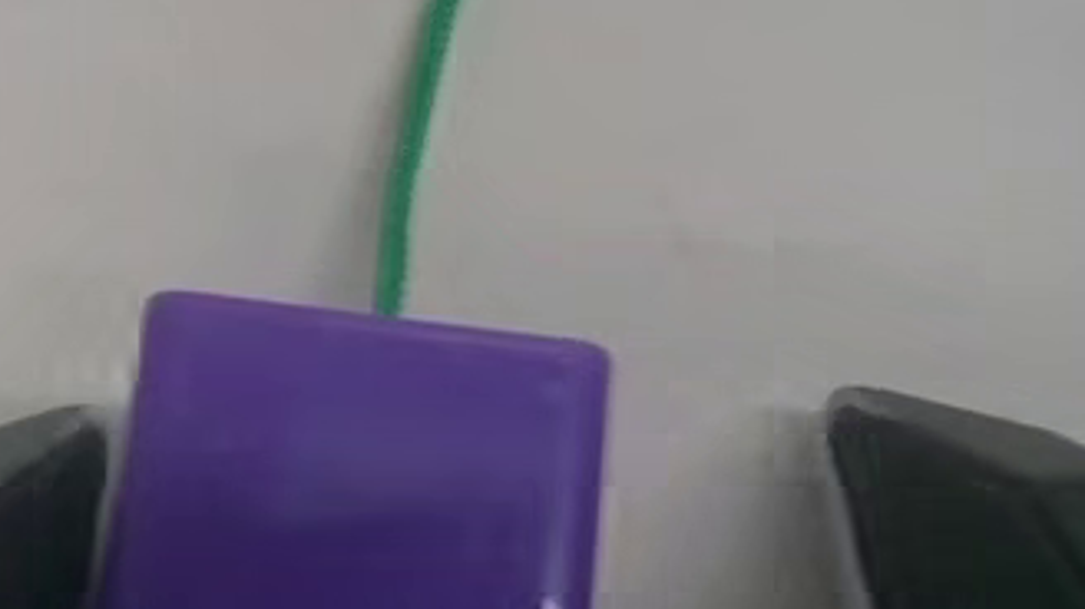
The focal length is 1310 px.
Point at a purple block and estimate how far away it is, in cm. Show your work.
Position in the image: (352, 564)
Edge pixels: (107, 534), (592, 594)
Size in pixels = sqrt((592 - 107)^2 + (594 - 534)^2) = 489 px
Physical size ≈ 3.1 cm
Depth = focal length * physical size / size in pixels = 1310 * 3.1 / 489 = 8.3 cm
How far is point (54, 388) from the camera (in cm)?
10.7
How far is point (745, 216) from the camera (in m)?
0.108
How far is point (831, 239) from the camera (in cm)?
10.8
